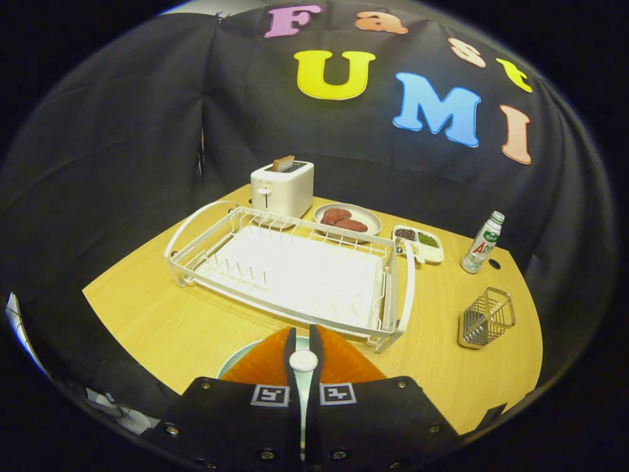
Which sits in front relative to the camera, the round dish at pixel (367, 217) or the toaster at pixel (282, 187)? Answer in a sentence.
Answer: Comparing the round dish at pixel (367, 217) and the toaster at pixel (282, 187), the smaller distance from the camera belongs to the toaster.
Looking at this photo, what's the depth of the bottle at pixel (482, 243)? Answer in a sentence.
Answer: The distance between the camera and the bottle at pixel (482, 243) comes out to 41.2 centimeters.
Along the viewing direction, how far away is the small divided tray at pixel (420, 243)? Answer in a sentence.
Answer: From the lens, the small divided tray at pixel (420, 243) is about 54.5 centimeters away.
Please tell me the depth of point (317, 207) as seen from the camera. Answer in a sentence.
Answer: The estimated depth of point (317, 207) from the camera is 73.8 centimeters.
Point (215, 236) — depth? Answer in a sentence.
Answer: The distance from the camera to point (215, 236) is 50.6 centimeters.
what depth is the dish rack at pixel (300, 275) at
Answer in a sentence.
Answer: The dish rack at pixel (300, 275) has a depth from the camera of 41.6 centimeters.
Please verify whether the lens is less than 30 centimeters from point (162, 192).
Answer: no
